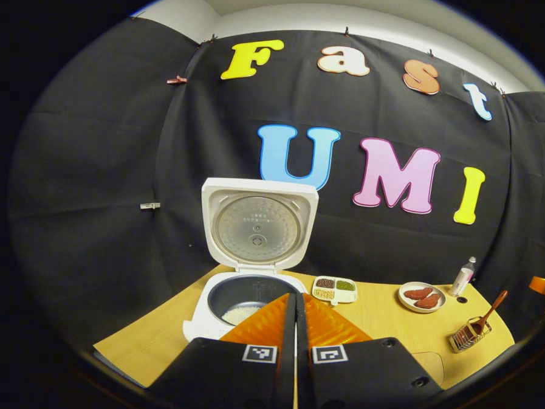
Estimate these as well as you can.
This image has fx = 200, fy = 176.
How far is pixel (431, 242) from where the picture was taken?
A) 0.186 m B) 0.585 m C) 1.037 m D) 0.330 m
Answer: B
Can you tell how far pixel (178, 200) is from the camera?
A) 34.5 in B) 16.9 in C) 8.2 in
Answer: A
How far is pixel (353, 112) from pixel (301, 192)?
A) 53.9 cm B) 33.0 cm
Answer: A
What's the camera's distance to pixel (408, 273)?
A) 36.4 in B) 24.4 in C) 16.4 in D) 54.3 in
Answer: B
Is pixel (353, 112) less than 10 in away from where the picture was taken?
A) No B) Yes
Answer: A
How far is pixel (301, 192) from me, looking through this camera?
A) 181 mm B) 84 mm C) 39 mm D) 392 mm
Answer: D
